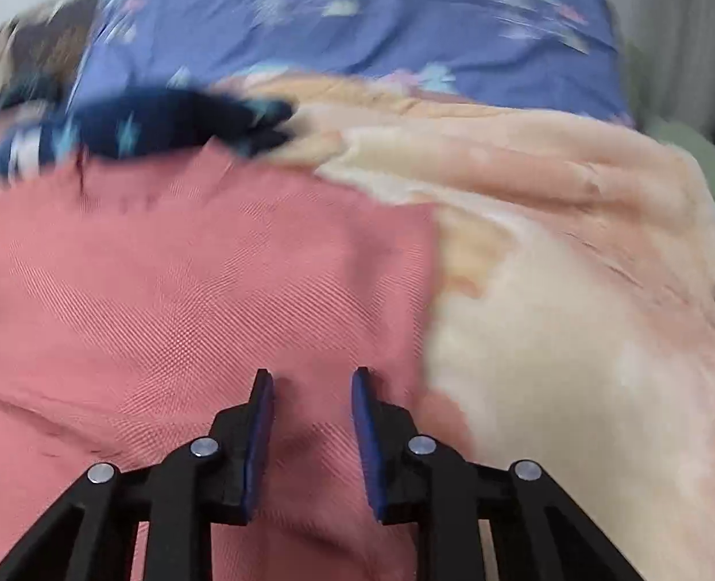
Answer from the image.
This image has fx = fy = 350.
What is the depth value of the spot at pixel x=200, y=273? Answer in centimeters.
Approx. 14.5 centimeters
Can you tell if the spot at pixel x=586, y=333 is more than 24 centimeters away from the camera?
No
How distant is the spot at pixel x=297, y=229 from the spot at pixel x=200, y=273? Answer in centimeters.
Approx. 5.2 centimeters
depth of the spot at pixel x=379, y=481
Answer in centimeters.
Approx. 7.0 centimeters
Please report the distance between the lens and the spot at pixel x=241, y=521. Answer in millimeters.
Approx. 61 millimeters
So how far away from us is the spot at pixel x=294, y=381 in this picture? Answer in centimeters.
Approx. 11.5 centimeters
